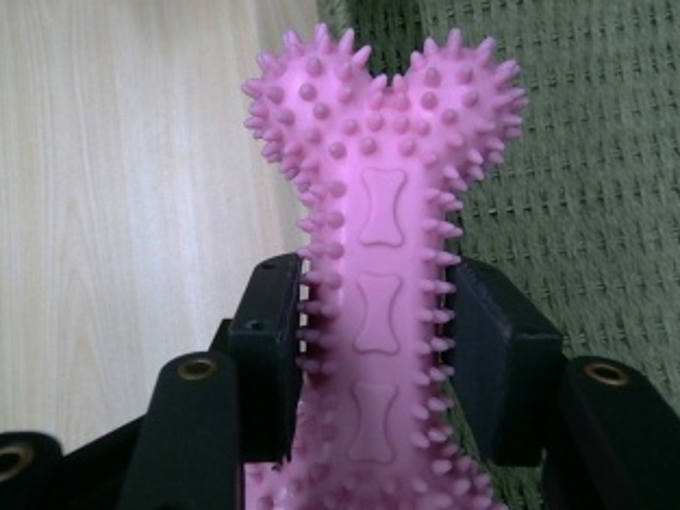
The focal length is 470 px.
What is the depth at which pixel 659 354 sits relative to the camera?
26.0 centimetres

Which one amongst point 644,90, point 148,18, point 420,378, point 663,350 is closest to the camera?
point 420,378

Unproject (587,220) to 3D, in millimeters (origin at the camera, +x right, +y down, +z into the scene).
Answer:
(141, -20, 272)

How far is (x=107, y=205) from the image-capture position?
0.955 ft

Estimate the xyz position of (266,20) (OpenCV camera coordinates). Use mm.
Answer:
(-48, -153, 305)

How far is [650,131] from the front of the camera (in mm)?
279

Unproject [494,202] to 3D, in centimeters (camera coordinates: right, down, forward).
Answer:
(8.9, -3.0, 27.6)

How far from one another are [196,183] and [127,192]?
4.5 cm

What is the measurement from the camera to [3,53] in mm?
311

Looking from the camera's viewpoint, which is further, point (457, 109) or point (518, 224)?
point (518, 224)

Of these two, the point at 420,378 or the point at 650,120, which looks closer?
the point at 420,378

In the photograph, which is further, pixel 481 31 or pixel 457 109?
pixel 481 31

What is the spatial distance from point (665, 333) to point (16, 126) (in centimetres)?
41.3

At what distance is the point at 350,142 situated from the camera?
8.0cm

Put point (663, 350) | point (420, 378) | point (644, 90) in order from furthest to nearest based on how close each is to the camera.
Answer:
point (644, 90), point (663, 350), point (420, 378)

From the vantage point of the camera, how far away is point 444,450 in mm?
76

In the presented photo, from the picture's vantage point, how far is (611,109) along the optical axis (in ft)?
0.927

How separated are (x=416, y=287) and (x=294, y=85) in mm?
41

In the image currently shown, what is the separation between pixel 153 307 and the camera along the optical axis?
11.02 inches

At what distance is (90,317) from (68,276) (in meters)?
0.030

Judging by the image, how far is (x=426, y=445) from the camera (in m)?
0.073

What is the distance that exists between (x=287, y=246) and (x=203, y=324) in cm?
6.8
